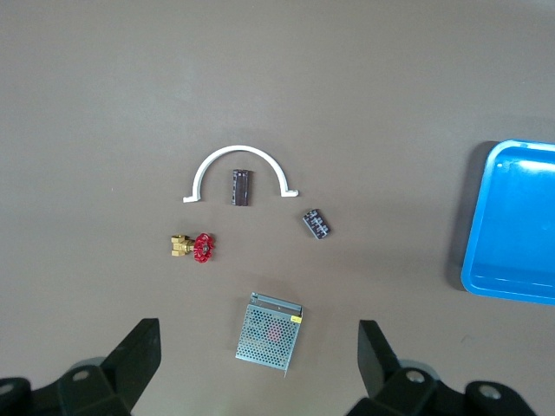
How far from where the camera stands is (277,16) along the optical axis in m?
0.549

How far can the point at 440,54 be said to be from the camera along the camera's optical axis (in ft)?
1.779

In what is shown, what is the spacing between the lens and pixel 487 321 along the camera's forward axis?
61.0 centimetres

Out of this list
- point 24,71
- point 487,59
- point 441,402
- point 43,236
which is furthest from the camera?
point 43,236

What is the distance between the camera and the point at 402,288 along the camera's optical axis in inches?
24.02

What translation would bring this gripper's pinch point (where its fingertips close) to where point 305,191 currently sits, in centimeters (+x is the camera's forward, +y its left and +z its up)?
(42.9, -5.5, 9.8)

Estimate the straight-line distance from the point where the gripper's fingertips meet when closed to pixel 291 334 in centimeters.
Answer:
46.7

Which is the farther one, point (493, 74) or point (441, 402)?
point (493, 74)

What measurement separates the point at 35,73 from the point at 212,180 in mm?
363

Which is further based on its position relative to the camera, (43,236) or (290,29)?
(43,236)

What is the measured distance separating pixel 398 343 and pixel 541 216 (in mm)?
335

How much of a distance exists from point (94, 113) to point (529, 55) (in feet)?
2.417

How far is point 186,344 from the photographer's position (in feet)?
2.153

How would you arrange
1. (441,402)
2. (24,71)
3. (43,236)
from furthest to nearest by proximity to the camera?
1. (43,236)
2. (24,71)
3. (441,402)

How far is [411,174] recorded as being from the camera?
0.577 m

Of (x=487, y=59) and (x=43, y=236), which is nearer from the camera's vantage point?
(x=487, y=59)

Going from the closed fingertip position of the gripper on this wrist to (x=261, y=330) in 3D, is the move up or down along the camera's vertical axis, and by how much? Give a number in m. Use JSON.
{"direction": "down", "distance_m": 0.153}

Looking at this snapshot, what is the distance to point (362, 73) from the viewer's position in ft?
1.819

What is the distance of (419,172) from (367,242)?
0.149 m

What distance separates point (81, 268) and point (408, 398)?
0.693m

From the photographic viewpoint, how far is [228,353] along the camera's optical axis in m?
0.653

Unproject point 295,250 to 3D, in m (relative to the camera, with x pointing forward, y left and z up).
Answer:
(0.611, -0.027, -0.070)

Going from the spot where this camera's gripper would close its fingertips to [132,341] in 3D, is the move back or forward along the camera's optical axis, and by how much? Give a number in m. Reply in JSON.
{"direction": "back", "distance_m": 0.037}

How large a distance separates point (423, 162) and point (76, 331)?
734 mm

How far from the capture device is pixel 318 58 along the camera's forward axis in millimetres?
555

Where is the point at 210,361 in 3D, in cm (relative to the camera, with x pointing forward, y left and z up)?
(65.9, 13.8, -29.6)

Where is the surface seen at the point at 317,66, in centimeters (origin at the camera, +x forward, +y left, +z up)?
(55.8, -6.2, 24.2)
